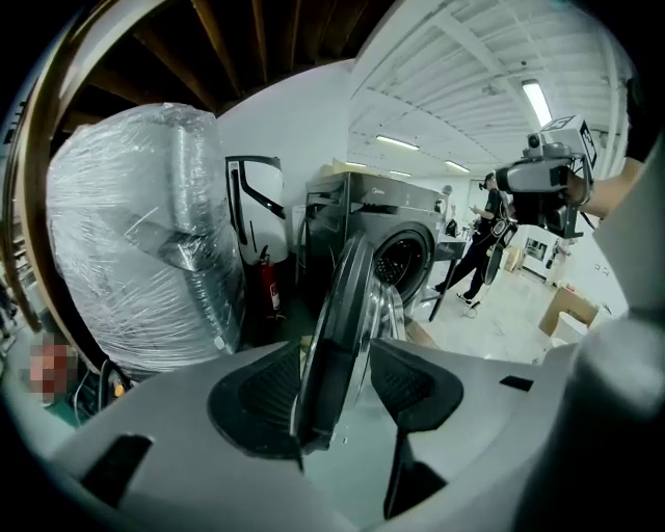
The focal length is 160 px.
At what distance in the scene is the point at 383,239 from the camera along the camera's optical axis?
1.805 feet

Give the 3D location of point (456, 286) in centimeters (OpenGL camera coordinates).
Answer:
(186.7, -32.6, -202.2)

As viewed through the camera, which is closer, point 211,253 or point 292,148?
point 211,253

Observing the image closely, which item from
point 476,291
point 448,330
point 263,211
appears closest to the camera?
point 263,211

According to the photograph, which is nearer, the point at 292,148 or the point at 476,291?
the point at 292,148

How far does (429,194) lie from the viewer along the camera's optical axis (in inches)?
22.15

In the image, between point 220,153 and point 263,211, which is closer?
point 220,153

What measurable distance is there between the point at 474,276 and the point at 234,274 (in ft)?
7.66

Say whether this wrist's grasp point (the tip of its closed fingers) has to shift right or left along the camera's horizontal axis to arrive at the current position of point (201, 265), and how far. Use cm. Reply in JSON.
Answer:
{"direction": "left", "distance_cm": 39.4}

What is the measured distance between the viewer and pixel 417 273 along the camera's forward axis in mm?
770

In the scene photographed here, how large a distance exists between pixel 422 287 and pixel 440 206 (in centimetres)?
45.0

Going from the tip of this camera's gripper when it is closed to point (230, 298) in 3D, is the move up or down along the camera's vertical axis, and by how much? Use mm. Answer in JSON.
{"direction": "down", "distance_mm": 70}

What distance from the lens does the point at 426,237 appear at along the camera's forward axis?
2.158ft

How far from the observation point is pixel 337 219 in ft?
1.71

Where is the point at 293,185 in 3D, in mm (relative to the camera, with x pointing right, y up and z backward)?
(-394, 779, -1415)

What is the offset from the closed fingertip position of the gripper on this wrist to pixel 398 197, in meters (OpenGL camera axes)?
(0.219, 0.289, -0.394)

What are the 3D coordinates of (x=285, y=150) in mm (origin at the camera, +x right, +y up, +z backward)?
(-462, 1095, -1264)

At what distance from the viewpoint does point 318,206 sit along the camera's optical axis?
0.68 meters

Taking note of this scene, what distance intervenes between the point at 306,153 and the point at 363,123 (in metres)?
2.68

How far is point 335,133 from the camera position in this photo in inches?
53.42

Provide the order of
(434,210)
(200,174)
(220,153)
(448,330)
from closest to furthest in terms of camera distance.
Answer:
(200,174)
(220,153)
(434,210)
(448,330)

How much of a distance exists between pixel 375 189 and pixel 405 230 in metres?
0.21

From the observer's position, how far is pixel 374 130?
9.955 feet

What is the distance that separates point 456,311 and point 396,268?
1.38m

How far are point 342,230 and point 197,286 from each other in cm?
47.1

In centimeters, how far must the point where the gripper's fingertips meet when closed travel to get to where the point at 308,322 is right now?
91.7

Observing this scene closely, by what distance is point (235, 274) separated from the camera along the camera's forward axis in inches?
23.10
